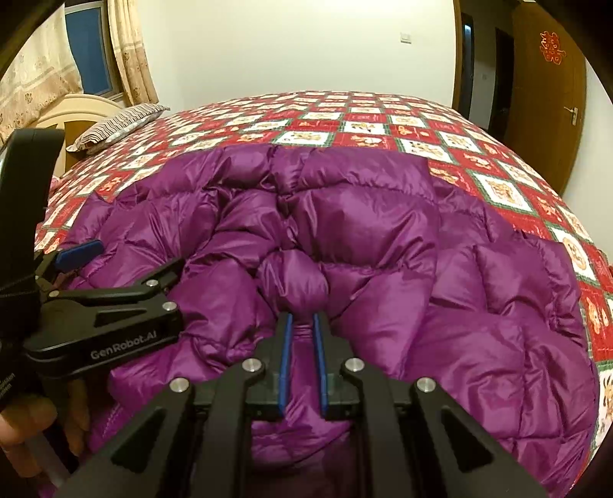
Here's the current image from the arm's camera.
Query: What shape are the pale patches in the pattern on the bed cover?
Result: The pale patches are roughly square.
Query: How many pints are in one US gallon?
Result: There are eight pints in one US gallon.
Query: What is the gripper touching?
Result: The gripper's fingers are touching a puffy purple quilted garment.
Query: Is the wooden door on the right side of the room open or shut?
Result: The wooden door is open.
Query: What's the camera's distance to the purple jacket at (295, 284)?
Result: 121 mm
